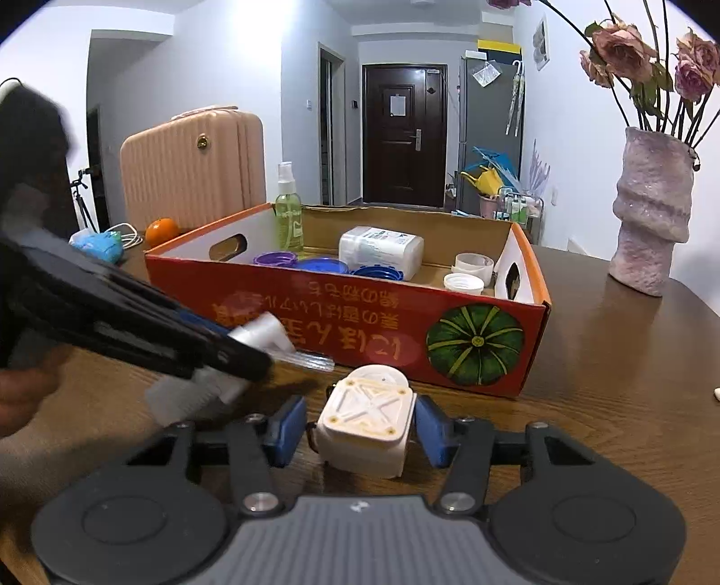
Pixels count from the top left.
How far does point <124, 104> sit from point <583, 276>, in m? No need to be exact. Number only. 4.5
From the camera's point of view, which is nearer: point <422, 85> or point <583, 276>? point <583, 276>
Say the depth of point <124, 104>. [m] No need to be exact. Number only. 2.5
Find the real distance, not the image one, between point <465, 146> and point <219, 351>. [m] No need to be exact. Number only. 3.0
What's the depth to point <465, 146>, in m? No need to be exact. Number only. 2.5
